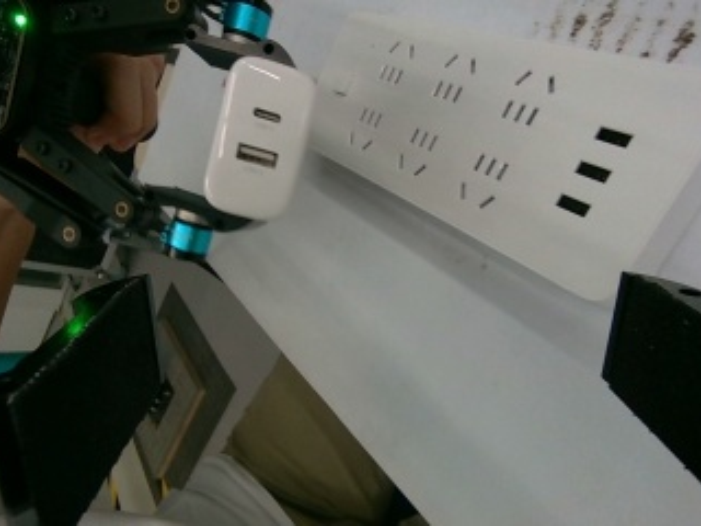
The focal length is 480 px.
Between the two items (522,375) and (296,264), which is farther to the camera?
(296,264)

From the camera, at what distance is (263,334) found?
4.351ft

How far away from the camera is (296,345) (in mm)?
317

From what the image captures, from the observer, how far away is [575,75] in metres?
0.19

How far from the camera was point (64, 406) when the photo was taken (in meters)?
0.07

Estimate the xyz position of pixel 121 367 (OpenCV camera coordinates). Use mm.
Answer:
(-41, 18, 82)

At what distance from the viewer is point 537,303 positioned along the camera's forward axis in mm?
216

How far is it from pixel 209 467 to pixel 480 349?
415 millimetres

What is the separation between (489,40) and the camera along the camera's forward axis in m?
0.22

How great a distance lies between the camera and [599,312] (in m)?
0.20

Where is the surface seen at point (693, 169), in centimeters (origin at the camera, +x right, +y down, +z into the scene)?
(11.3, -3.1, 16.0)

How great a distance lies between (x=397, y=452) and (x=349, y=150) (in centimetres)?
16.8

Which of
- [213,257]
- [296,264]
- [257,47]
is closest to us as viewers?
[257,47]

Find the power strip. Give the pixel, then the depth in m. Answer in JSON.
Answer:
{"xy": [535, 141], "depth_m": 0.199}

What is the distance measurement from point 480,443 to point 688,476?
0.257 ft

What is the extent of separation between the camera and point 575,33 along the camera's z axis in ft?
0.74

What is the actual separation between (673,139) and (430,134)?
0.10m

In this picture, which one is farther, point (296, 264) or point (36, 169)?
point (296, 264)

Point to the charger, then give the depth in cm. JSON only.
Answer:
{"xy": [257, 136], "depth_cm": 14.5}
